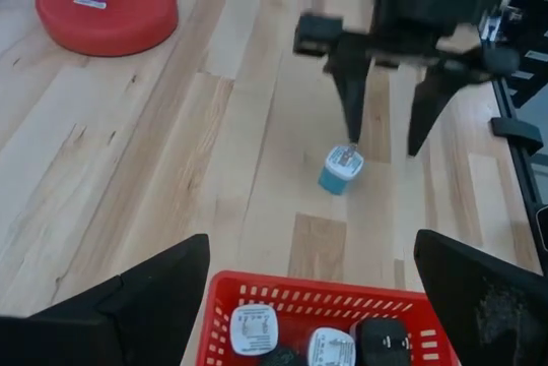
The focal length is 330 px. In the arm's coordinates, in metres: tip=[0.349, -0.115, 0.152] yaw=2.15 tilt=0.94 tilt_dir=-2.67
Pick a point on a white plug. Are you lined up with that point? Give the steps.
White plug: at (254, 320)
Going straight down, the gripper lands at: (275, 320)
Offset right in the picture: about -0.014 m
Offset up in the picture: about -0.001 m
Picture right, in the arm's axes = (cos(yaw), sin(yaw)) = (cos(2.15), sin(2.15)) = (-0.547, 0.837)
Picture up, in the arm's axes = (-sin(yaw), cos(yaw)) = (-0.837, -0.547)
Move = offset right * picture right + offset up * picture up = -0.014 * (-0.547, 0.837) + (-0.001) * (-0.837, -0.547) = (0.008, -0.011) m
New position = tip + move = (0.349, -0.115) + (0.008, -0.011) = (0.357, -0.126) m
Length of the move = sqrt(0.008^2 + (-0.011)^2) = 0.014 m
Lined up (within 0.02 m)? 0.014 < 0.02, so yes
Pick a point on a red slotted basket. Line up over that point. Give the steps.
Red slotted basket: at (315, 304)
Going straight down, the gripper lands at: (275, 320)
Offset right in the picture: about 0.027 m
Offset up in the picture: about 0.012 m
Picture right, in the arm's axes = (cos(yaw), sin(yaw)) = (cos(2.15), sin(2.15)) = (-0.547, 0.837)
Picture up, in the arm's axes = (-sin(yaw), cos(yaw)) = (-0.837, -0.547)
Move = offset right * picture right + offset up * picture up = 0.027 * (-0.547, 0.837) + 0.012 * (-0.837, -0.547) = (-0.025, 0.016) m
New position = tip + move = (0.349, -0.115) + (-0.025, 0.016) = (0.324, -0.099) m
Length of the move = sqrt((-0.025)^2 + 0.016^2) = 0.030 m
Lined up already (within 0.02 m)? 0.030 >= 0.02, so no
